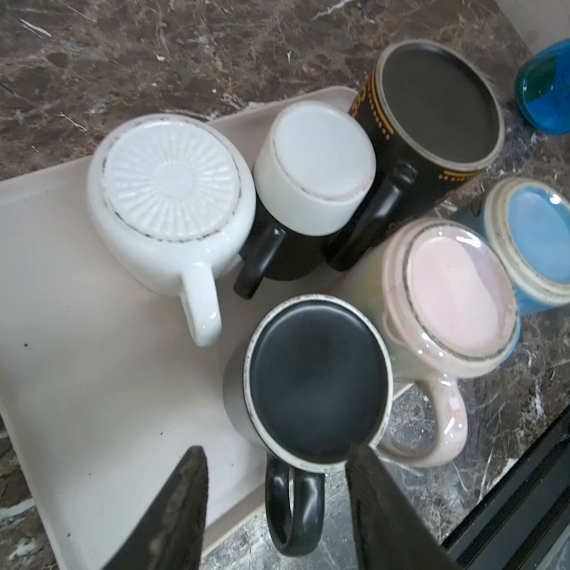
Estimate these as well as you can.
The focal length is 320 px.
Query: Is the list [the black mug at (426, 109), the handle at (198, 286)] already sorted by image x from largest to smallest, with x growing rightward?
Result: yes
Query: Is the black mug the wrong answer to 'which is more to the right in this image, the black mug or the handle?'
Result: no
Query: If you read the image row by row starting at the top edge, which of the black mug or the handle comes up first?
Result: the black mug
